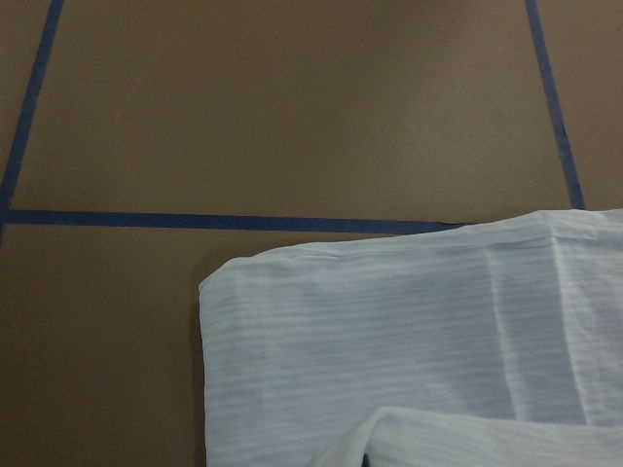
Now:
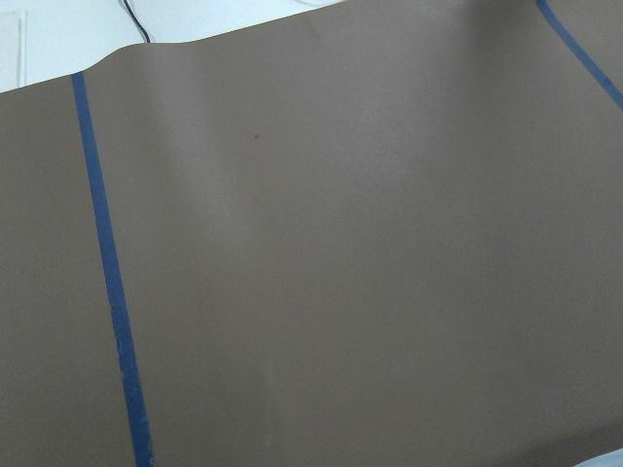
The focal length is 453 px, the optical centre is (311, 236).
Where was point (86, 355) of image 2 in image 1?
[21, 27]
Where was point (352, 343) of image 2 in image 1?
[210, 83]
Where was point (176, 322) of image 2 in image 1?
[92, 28]
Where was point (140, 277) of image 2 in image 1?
out of view
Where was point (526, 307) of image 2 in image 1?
[353, 106]
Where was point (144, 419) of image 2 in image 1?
[42, 77]
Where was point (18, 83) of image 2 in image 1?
out of view
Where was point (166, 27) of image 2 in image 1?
out of view
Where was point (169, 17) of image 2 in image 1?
out of view
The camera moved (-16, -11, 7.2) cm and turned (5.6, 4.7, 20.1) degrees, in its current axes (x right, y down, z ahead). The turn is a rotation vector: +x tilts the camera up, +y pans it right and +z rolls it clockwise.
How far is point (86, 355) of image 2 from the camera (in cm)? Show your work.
In image 1: (21, 27)
Lens distortion: small
With the camera's turn undone = (21, 27) rotated by (-5.6, -4.7, -20.1) degrees = (-74, 187)
Parallax in y = 187 - 355 = -168 px
Pixels from centre = 187 - 236 = -49 px
Depth = (focal length × move down - pixels from centre × move ahead) / parallax = (453 × (-11) - (-49) × 7.2) / (-168) = (-4983 - (-352.8)) / (-168) = -4630.2 / (-168) = 27.6 cm
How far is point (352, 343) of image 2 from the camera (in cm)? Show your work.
In image 1: (210, 83)
Lens distortion: small
With the camera's turn undone = (210, 83) rotated by (-5.6, -4.7, -20.1) degrees = (134, 177)
Parallax in x = 134 - 352 = -218 px
Pixels from centre = 134 - 311 = -177 px
Depth = (focal length × move right - pixels from centre × move ahead) / parallax = (453 × (-16) - (-177) × 7.2) / (-218) = (-7248 - (-1274.4)) / (-218) = -5973.6 / (-218) = 27.4 cm
